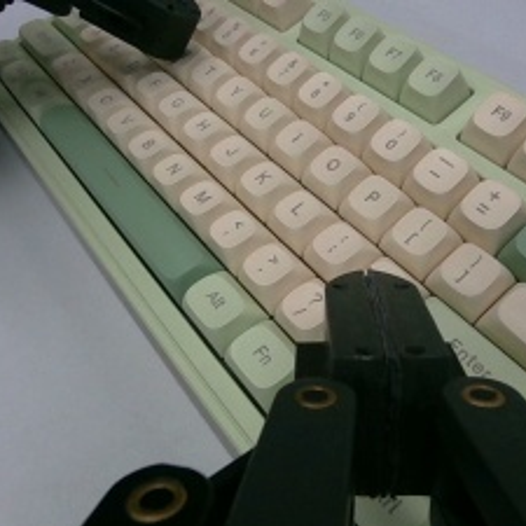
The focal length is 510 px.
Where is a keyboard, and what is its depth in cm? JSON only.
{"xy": [300, 157], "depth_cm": 17.0}
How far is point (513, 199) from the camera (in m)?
0.14
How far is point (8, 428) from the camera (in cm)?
16.8
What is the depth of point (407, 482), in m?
0.08
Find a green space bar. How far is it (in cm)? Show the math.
Position in the image: (162, 239)
Endpoints: (107, 212), (143, 182)
Size in the image = √((143 - 107)² + (212 - 182)²) = 47 px
Physical size ≈ 1.6 cm
Distance from the camera = focal length · physical size / size in the image = 510 · 1.6 / 47 = 17.4 cm
